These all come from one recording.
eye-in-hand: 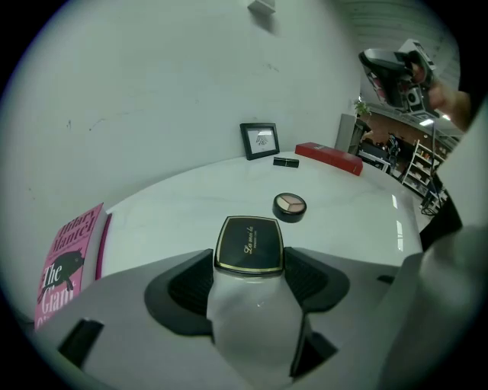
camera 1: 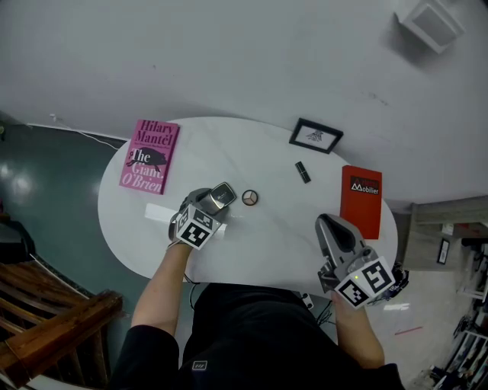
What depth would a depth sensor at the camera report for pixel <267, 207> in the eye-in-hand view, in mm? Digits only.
181
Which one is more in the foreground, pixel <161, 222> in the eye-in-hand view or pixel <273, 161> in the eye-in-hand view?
pixel <161, 222> in the eye-in-hand view
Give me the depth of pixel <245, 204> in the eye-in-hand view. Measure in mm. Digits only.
187
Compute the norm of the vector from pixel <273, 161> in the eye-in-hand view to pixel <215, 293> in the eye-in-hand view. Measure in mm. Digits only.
350
